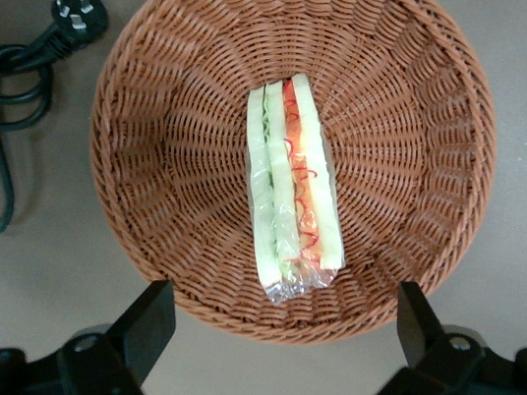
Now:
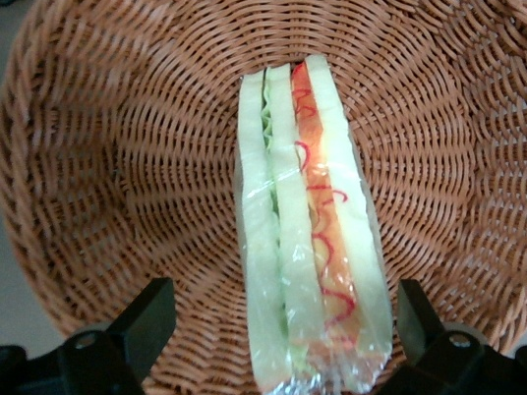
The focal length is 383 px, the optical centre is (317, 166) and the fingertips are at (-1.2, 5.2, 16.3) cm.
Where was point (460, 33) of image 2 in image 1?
[406, 50]
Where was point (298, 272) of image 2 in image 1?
[283, 220]
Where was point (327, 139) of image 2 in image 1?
[305, 136]
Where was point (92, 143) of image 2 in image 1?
[149, 143]
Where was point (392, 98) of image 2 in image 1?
[359, 100]
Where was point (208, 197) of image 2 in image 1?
[231, 177]
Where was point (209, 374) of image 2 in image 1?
[238, 300]
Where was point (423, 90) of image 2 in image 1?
[382, 93]
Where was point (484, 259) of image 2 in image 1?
[432, 216]
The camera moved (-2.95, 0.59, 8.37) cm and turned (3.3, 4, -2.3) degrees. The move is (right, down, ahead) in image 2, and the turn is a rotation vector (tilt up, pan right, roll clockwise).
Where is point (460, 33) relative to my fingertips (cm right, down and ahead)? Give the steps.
In image 1: (406, 50)
Lens distortion: small
Corrected for the turn = (406, 50) rotated by (-3.3, -4, 2.3) degrees = (381, 78)
Disparity in x = 381 - 460 = -79 px
Pixels from centre = 381 - 317 = 64 px
Depth = (focal length × move right - pixels from centre × move ahead) / disparity = (383 × (-2.95) - 64 × 8.37) / (-79) = (-1129.85 - 535.68) / (-79) = -1665.53 / (-79) = 21.1 cm
Right of the camera = (x - centre x) × depth / focal length = (460 - 317) × 21.1 / 383 = 7.9 cm
Down from the camera = (y - centre y) × depth / focal length = (33 - 166) × 21.1 / 383 = -7.3 cm
Offset = (right, down, depth) - fingertips = (7.9, -7.3, 21.1) - (-1.2, 5.2, 16.3) = (9.1, -12.5, 4.8) cm
Between the fingers? no
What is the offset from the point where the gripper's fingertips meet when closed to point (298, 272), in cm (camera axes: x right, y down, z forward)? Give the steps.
In image 1: (283, 220)
Lens distortion: small
Corrected for the turn = (283, 220) rotated by (-3.3, -4, 2.3) degrees = (253, 241)
Disparity in x = 253 - 298 = -45 px
Pixels from centre = 253 - 317 = -64 px
Depth = (focal length × move right - pixels from centre × move ahead) / disparity = (383 × (-2.95) - (-64) × 8.37) / (-45) = (-1129.85 - (-535.68)) / (-45) = -594.17 / (-45) = 13.2 cm
Right of the camera = (x - centre x) × depth / focal length = (298 - 317) × 13.2 / 383 = -0.7 cm
Down from the camera = (y - centre y) × depth / focal length = (272 - 166) × 13.2 / 383 = 3.7 cm
Offset = (right, down, depth) - fingertips = (-0.7, 3.7, 13.2) - (-1.2, 5.2, 16.3) = (0.5, -1.5, -3.1) cm
Between the fingers? no
